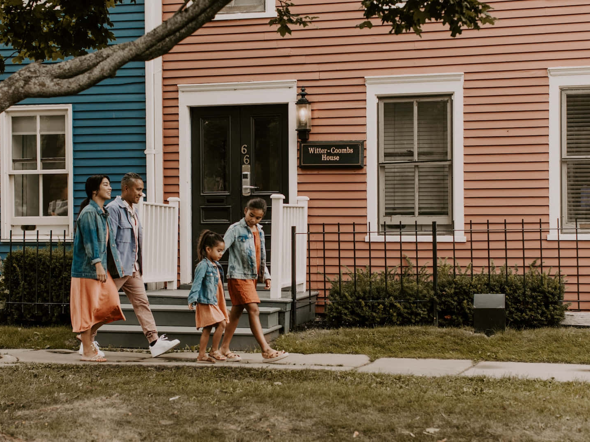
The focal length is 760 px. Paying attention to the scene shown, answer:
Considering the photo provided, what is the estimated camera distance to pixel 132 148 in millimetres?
10337

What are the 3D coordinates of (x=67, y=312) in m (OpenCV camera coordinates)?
(-2.91, 1.17, 9.72)

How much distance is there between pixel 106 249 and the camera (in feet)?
23.4

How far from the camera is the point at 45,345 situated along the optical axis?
8.30m

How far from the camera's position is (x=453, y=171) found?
9632 millimetres

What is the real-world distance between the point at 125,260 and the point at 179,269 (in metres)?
2.77

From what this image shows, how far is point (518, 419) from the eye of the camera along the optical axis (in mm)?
4805

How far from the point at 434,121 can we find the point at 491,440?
235 inches

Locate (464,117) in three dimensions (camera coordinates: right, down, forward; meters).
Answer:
(2.14, -1.31, 9.62)

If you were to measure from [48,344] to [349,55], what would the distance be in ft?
16.8

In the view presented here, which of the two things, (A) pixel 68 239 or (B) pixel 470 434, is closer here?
(B) pixel 470 434

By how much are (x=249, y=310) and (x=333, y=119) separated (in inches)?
143

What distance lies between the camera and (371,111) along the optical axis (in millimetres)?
9808

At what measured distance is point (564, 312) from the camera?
863 centimetres

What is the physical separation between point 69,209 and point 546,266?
6.33 metres

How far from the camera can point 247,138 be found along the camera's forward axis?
10.1 meters

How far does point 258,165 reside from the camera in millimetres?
10077

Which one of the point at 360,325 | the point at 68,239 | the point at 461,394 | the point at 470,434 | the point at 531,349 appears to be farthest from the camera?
the point at 68,239

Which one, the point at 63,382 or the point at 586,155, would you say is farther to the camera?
the point at 586,155

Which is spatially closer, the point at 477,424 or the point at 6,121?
the point at 477,424

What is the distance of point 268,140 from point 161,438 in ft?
19.7

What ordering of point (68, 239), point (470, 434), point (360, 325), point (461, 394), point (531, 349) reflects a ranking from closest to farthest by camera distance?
point (470, 434)
point (461, 394)
point (531, 349)
point (360, 325)
point (68, 239)

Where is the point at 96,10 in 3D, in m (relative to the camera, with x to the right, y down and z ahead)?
(-1.82, -1.94, 6.95)
